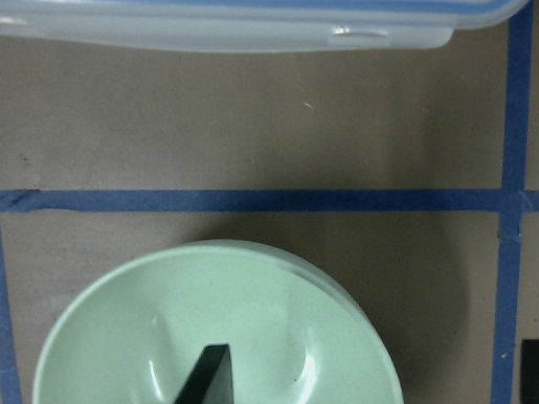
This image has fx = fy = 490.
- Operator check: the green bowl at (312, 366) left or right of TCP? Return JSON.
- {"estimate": "left"}
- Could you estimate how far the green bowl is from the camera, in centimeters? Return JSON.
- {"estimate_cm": 22.3}
